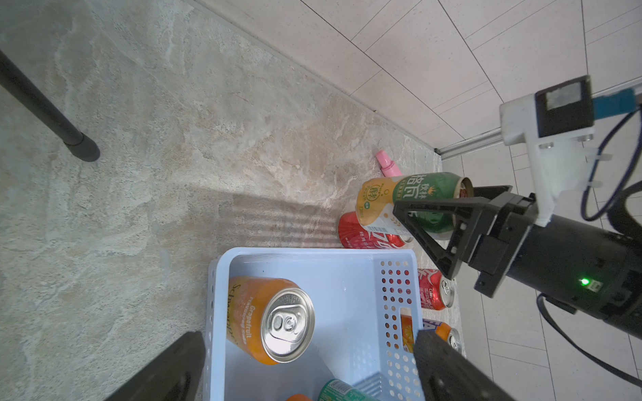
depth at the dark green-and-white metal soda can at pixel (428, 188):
231 mm
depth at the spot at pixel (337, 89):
461 mm
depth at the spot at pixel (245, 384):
251 mm
